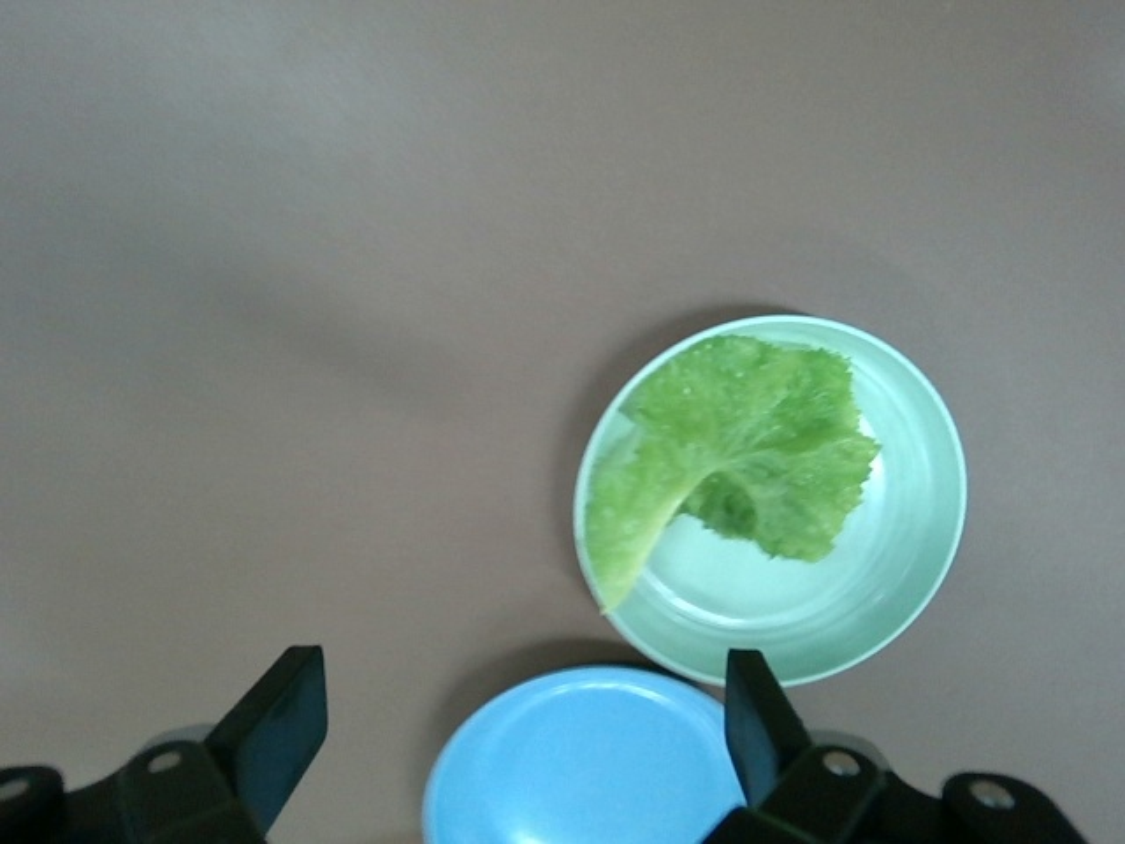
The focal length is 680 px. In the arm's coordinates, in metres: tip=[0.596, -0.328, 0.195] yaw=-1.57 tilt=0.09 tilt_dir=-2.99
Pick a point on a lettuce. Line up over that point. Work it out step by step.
Lettuce: pixel (739, 458)
Spot straight below the gripper: (543, 476)
Gap right in the picture ≈ 0.097 m
Gap up in the picture ≈ 0.016 m
Picture right, in the arm's axes = (cos(yaw), sin(yaw)) = (cos(-1.57), sin(-1.57)) = (0.001, -1.000)
Picture up, in the arm's axes = (-sin(yaw), cos(yaw)) = (1.000, 0.001)
Move = gap right × picture right + gap up × picture up = 0.097 × (0.001, -1.000) + 0.016 × (1.000, 0.001) = (0.016, -0.097) m
New position = tip + move = (0.596, -0.328) + (0.016, -0.097) = (0.612, -0.425) m
Distance to move = √(0.016² + (-0.097)²) = 0.098 m
Lined up before moving (within 0.02 m)? 0.098 ≥ 0.02, so no
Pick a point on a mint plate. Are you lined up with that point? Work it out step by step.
Mint plate: pixel (914, 581)
Spot straight below the gripper: (543, 476)
Gap right in the picture ≈ 0.195 m
Gap up in the picture ≈ -0.055 m
Picture right, in the arm's axes = (cos(yaw), sin(yaw)) = (cos(-1.57), sin(-1.57)) = (0.001, -1.000)
Picture up, in the arm's axes = (-sin(yaw), cos(yaw)) = (1.000, 0.001)
Move = gap right × picture right + gap up × picture up = 0.195 × (0.001, -1.000) + (-0.055) × (1.000, 0.001) = (-0.055, -0.195) m
New position = tip + move = (0.596, -0.328) + (-0.055, -0.195) = (0.541, -0.523) m
Distance to move = √((-0.055)² + (-0.195)²) = 0.203 m
Lined up (within 0.02 m)? 0.203 ≥ 0.02, so no
